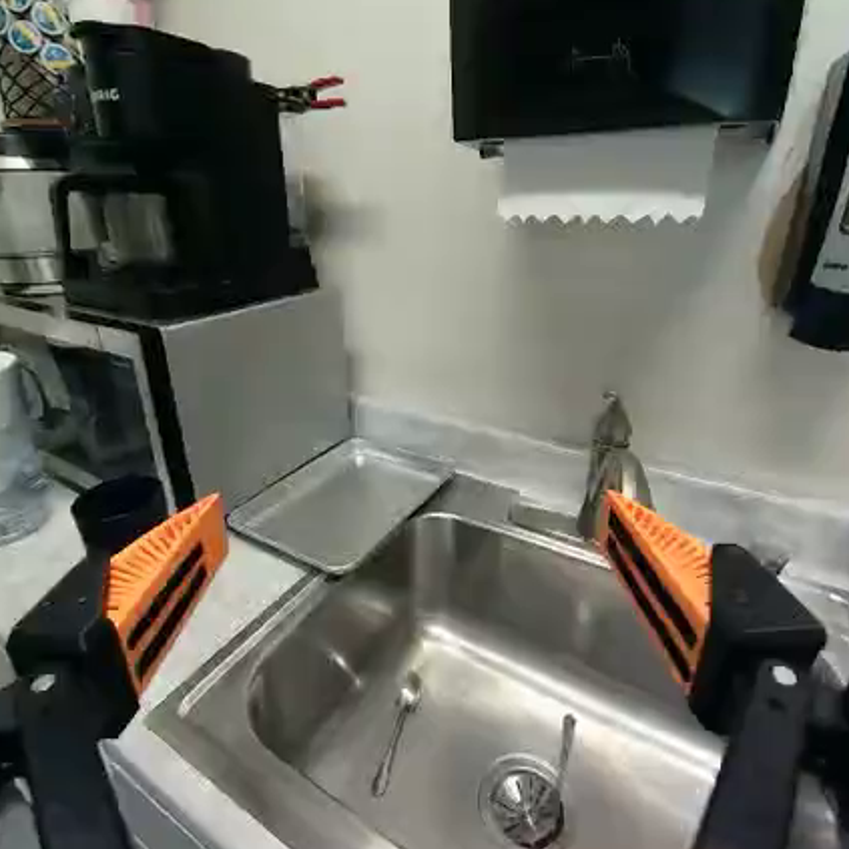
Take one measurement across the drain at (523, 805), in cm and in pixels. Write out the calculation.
Real size ≈ 9.9 cm
Edges: (478, 805), (560, 805)
Size in the image = 560 - 478 = 82 px
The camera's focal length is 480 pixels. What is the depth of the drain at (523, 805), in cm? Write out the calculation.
Depth = focal length · real size / size in the image = 480 · 9.9 / 82 = 58.0 cm
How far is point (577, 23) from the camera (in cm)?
40.9
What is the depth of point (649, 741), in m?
0.62
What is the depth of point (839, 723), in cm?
9.9
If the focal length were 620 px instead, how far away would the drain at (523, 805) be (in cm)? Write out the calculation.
Depth = focal length · real size / size in the image = 620 · 9.9 / 82 = 74.9 cm
